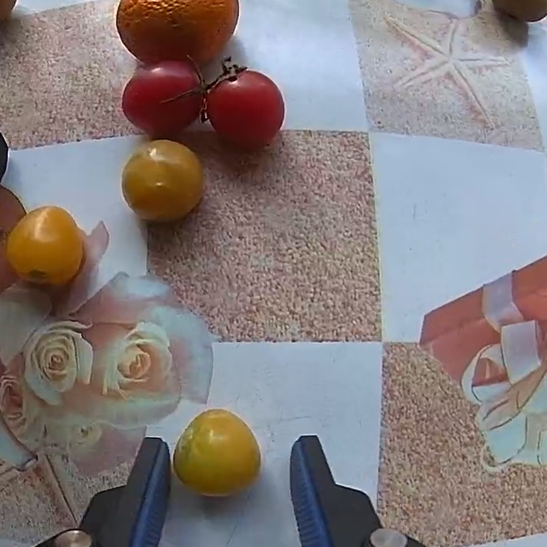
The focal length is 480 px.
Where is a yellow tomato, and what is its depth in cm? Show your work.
Position in the image: (215, 452)
Edge pixels: (184, 432), (255, 479)
Size in the image = sqrt((255 - 184)**2 + (479 - 432)**2) = 85 px
Real size ~ 2.1 cm
Depth = focal length * real size / size in the image = 480 * 2.1 / 85 = 11.9 cm
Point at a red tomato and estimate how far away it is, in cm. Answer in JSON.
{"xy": [163, 96], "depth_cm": 11.7}
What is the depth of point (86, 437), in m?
0.130
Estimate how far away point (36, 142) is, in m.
0.137
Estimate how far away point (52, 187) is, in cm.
13.6
